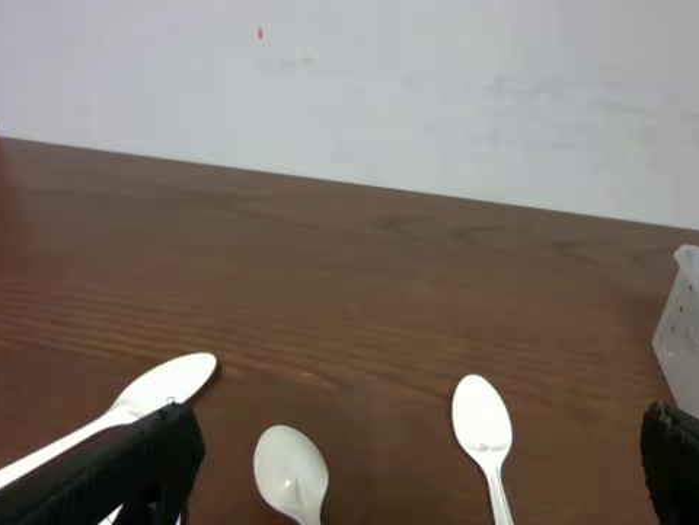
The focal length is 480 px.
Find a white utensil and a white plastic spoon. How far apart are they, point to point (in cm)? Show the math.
White utensil: at (478, 409), depth ≈ 30.5 cm
White plastic spoon: at (176, 378), depth ≈ 29.5 cm
Offset in the image plane ≈ 19.1 cm
Depth offset = 30.5 - 29.5 = 1.0 cm
Distance = √(offset in the image plane² + depth offset²) = √(19.1² + 1.0²) = 19.1 cm
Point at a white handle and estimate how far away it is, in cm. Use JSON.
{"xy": [107, 422], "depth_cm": 27.0}
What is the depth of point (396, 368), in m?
0.34
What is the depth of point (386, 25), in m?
0.51
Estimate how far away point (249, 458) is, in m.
0.27
